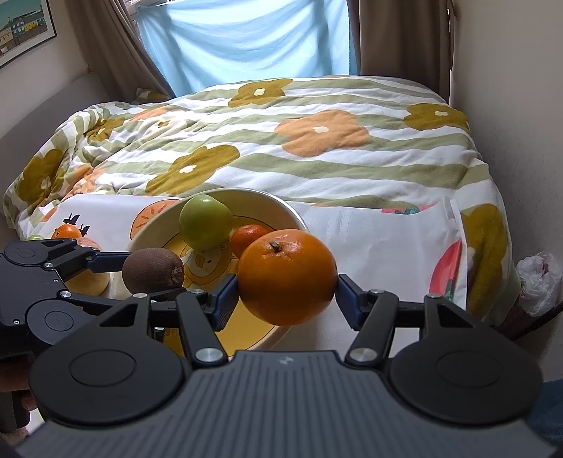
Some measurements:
Q: does the camera sit more than 20 cm from pixel column 402, row 176
True or false?
A: true
Q: Estimate the true distance between pixel column 378, row 363 and pixel column 212, row 165. [centimeters]
A: Straight line: 72.1 cm.
Q: Can you tell how much farther the camera is from pixel column 286, row 174 than from pixel column 98, row 275 (centimeters)?
A: About 40.6 cm.
Q: What's the 3D distance pixel column 202, row 76 to pixel column 402, row 176 (centimeters)?
A: Roughly 144.0 cm.
Q: I want to know how far pixel column 212, row 165 is from the camera. [centimeters]
A: Its depth is about 71.4 cm.
Q: Does the camera see pixel column 378, row 363 at a greater distance than pixel column 126, row 57? True or false?
A: false
Q: depth of pixel column 202, row 76
[centimeters]
A: About 145.0 cm.
